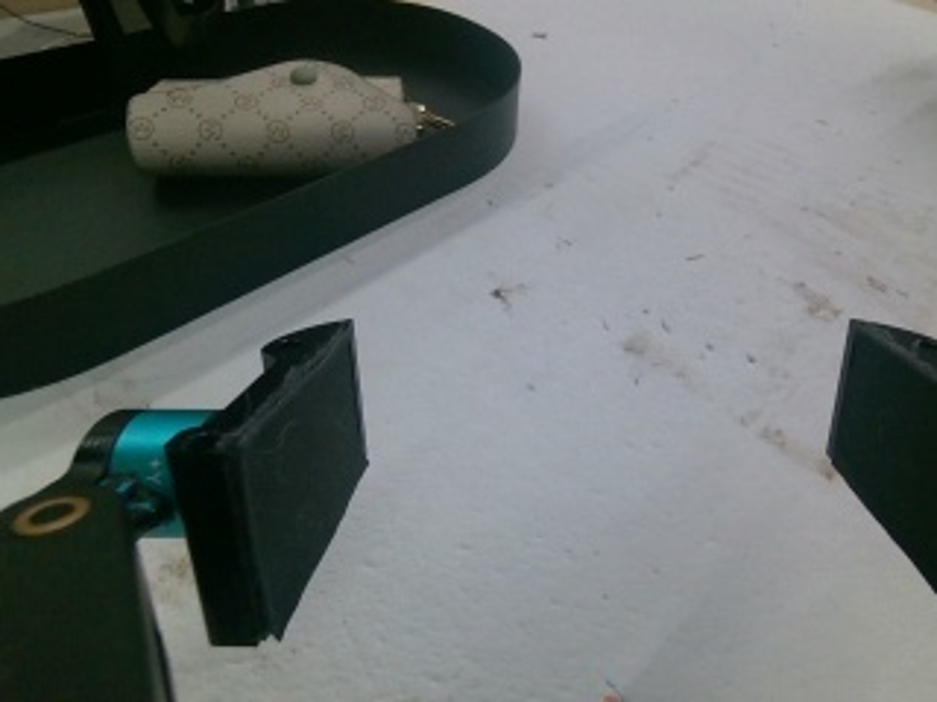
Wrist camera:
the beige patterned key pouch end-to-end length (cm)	10.6
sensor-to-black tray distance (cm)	22.3
